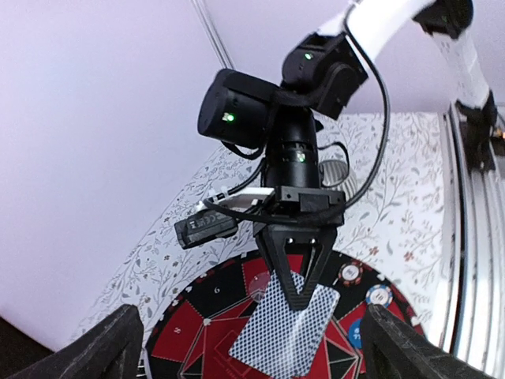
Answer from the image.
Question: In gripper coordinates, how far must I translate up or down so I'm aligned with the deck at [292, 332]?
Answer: down 11.6 cm

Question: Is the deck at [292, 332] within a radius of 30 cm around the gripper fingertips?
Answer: yes

